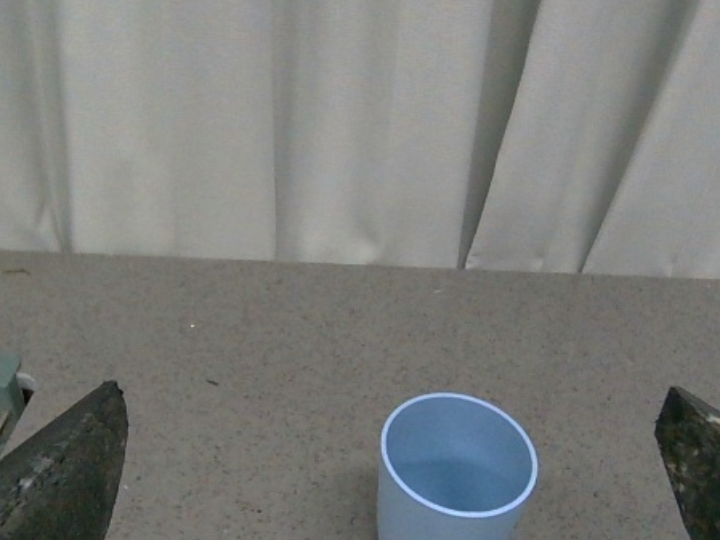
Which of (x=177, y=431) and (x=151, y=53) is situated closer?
(x=177, y=431)

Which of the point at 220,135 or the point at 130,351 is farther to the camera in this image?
the point at 220,135

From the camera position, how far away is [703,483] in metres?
0.09

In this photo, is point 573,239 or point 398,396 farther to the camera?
point 573,239

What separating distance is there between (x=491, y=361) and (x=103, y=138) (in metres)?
0.41

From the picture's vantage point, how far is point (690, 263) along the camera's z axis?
694 mm

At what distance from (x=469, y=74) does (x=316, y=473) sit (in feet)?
1.16

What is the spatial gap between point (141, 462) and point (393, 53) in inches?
15.10

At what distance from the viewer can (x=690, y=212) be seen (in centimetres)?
64.5

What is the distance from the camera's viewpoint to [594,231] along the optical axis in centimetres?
67.4

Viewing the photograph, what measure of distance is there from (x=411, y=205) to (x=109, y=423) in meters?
0.55

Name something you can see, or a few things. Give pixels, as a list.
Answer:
- blue cup [453, 497]

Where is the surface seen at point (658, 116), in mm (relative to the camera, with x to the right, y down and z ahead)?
(264, -136, 582)

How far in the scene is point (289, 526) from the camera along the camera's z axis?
1.290 ft

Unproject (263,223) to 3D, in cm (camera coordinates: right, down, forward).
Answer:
(-9.6, -4.6, 63.3)

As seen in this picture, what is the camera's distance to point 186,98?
22.22 inches

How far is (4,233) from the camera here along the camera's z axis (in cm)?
64.1

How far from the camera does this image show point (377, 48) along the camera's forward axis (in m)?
0.55
